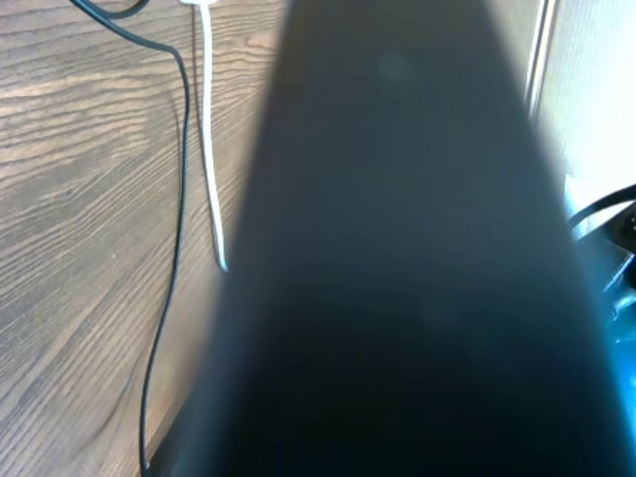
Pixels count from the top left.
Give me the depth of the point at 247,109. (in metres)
0.649

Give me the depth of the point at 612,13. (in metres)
0.758

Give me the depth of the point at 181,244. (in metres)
0.494

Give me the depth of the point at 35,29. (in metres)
0.290

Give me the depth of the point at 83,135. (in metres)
0.341

